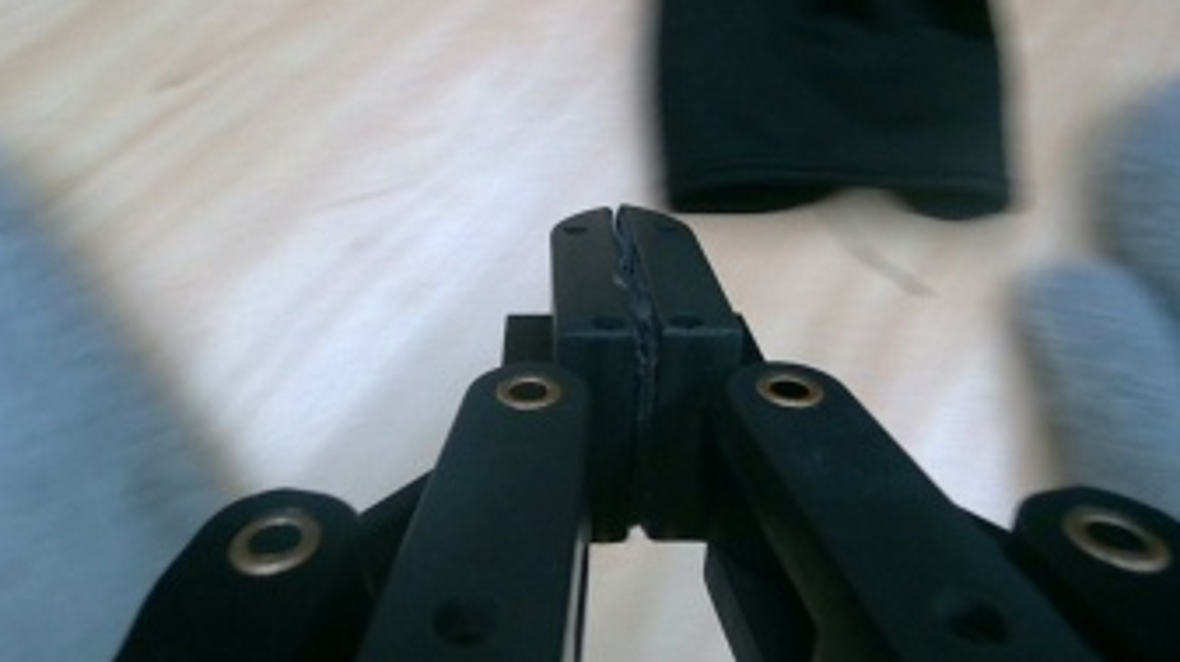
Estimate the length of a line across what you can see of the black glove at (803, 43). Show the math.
True span ≈ 9.1 cm
Edge pixels: (656, 43), (996, 43)
Span in the image = 996 − 656 = 340 px
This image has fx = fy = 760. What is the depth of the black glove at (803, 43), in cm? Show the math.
Distance = focal length × true span ÷ span in the image = 760 × 9.1 ÷ 340 = 20.3 cm
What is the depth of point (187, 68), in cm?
21.0
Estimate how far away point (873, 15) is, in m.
0.209
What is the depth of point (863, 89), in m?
0.195
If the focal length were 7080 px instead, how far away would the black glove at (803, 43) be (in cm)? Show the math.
Distance = focal length × true span ÷ span in the image = 7080 × 9.1 ÷ 340 = 189.5 cm
